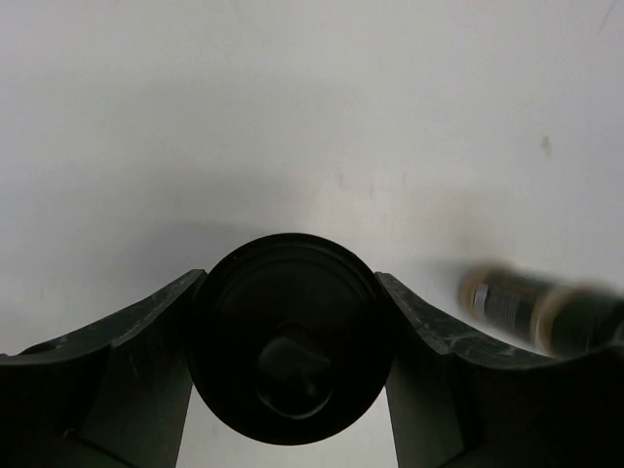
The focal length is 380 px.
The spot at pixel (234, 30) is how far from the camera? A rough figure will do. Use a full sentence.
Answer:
The distance from the camera to the spot at pixel (234, 30) is 21 centimeters.
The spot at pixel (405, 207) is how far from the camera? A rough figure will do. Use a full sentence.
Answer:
The distance from the camera to the spot at pixel (405, 207) is 22 centimeters.
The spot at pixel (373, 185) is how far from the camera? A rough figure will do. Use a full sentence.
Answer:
The distance from the camera to the spot at pixel (373, 185) is 22 centimeters.
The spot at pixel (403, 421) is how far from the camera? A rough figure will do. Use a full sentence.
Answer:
The distance from the camera to the spot at pixel (403, 421) is 10 centimeters.
